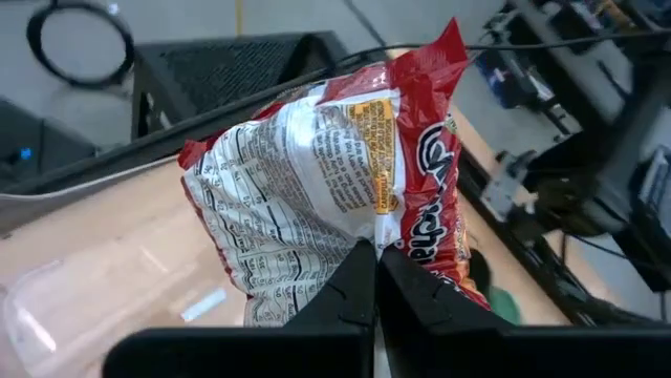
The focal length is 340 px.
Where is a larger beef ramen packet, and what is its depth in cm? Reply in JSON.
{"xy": [329, 173], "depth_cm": 9.8}
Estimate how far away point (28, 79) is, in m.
1.075
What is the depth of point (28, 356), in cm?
22.3
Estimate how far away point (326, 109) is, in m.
0.100
